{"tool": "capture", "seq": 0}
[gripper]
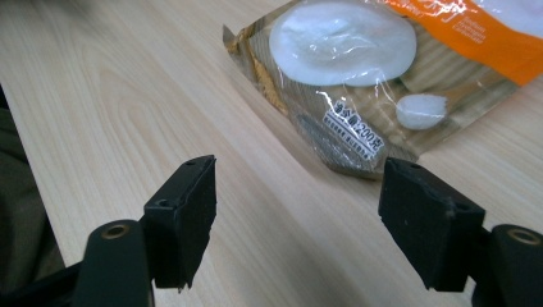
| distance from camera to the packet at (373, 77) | 15 centimeters |
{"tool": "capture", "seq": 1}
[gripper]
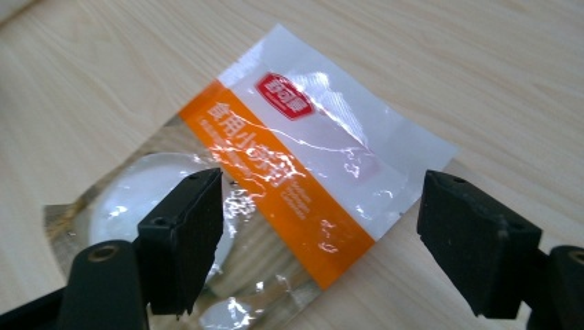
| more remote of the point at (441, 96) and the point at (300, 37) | the point at (300, 37) |
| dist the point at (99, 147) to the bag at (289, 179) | 15 centimeters |
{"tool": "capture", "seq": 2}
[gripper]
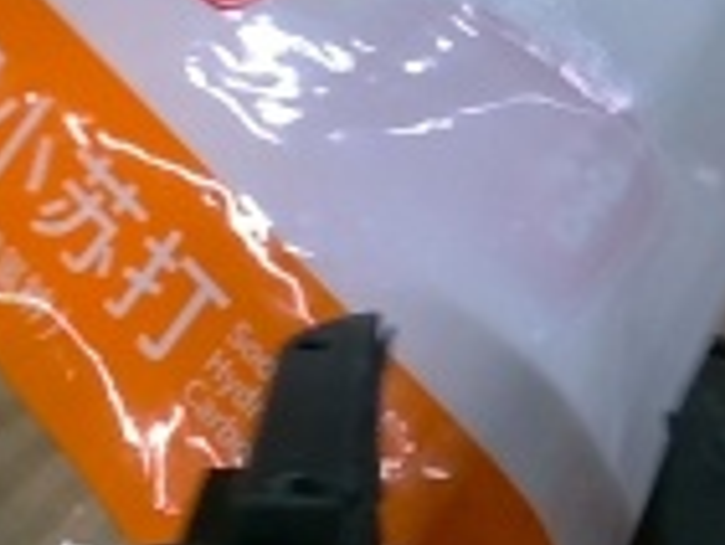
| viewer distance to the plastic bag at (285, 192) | 13 centimeters |
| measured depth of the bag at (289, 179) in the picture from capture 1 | 17 centimeters |
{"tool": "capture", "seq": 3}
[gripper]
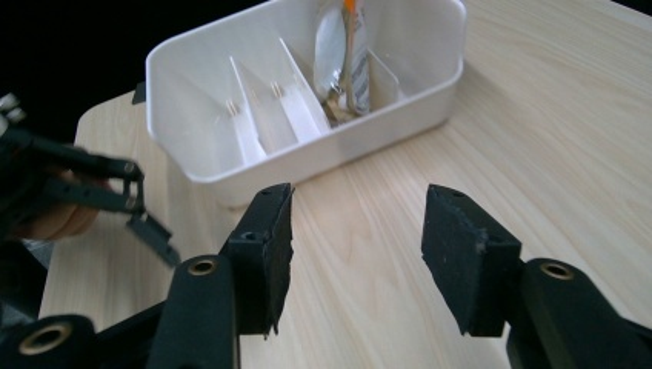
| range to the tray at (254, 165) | 24 centimeters |
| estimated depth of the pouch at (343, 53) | 26 centimeters |
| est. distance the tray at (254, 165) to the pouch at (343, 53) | 11 centimeters |
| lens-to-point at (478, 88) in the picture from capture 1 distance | 19 centimeters |
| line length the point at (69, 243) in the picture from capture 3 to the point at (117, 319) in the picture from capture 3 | 11 centimeters |
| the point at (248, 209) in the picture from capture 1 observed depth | 17 centimeters |
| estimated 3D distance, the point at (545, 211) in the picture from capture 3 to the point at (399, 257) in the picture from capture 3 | 10 centimeters |
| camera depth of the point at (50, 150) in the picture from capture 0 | 18 centimeters |
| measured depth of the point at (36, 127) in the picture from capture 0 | 19 centimeters |
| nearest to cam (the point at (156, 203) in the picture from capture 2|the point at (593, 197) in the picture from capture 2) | the point at (593, 197) in the picture from capture 2 |
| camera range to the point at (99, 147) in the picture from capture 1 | 22 centimeters |
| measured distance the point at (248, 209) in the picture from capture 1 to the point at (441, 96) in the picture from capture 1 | 14 centimeters |
